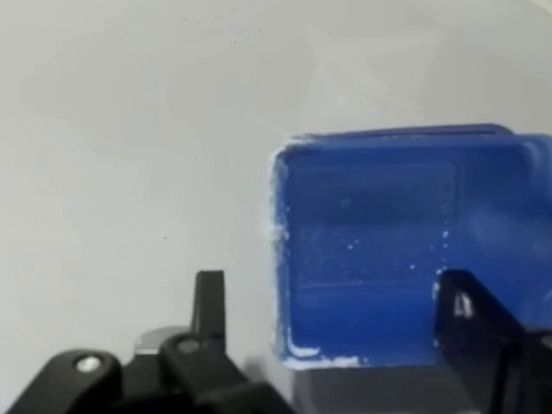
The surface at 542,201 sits 0.18 meters from the camera.
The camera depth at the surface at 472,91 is 0.25 meters.
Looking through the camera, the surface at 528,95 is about 0.26 meters away.
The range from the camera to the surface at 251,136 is 0.24 meters.
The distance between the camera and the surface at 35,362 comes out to 0.24 meters.
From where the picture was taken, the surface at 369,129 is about 0.25 meters away.
